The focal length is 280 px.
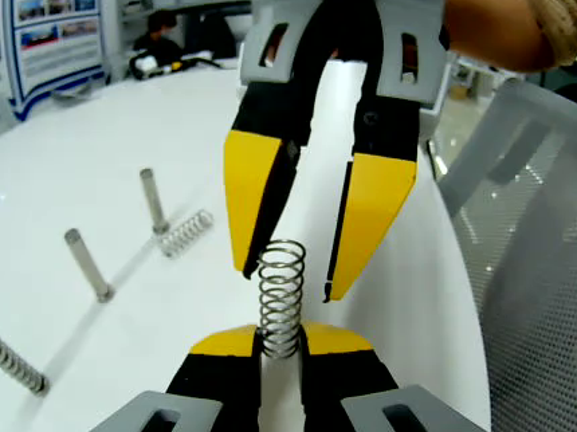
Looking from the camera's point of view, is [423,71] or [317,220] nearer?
[423,71]

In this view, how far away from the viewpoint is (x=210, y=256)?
21.0cm

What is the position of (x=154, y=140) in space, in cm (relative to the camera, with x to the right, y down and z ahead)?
(-21.3, -11.9, 40.8)

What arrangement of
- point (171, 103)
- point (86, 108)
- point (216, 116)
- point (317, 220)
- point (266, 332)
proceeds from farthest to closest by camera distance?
point (86, 108), point (171, 103), point (216, 116), point (317, 220), point (266, 332)

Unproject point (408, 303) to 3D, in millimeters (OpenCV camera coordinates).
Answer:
(81, 60, 175)

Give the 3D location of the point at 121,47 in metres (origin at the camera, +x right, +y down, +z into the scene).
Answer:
(-1.627, -1.624, 2.073)

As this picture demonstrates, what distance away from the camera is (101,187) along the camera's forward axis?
0.945 ft

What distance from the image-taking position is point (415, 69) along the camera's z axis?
0.287ft

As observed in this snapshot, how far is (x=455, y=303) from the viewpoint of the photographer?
170 millimetres

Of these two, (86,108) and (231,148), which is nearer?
(231,148)

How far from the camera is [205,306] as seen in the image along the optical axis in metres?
0.173

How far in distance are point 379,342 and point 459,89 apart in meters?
5.115

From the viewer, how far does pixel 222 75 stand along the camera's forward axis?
3.034 feet

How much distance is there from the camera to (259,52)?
0.099 meters

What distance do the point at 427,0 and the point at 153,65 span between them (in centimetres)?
125.5

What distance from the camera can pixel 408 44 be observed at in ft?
0.295

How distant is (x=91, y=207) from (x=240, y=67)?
0.252 meters

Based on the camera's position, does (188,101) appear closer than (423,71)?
No

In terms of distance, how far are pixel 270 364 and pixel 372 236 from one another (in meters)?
0.104

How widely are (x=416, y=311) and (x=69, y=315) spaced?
239 mm

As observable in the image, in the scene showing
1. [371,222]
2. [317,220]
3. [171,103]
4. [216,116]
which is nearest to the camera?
[371,222]

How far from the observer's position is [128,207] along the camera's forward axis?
10.16 inches

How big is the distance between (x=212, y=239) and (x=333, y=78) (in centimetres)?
82.8
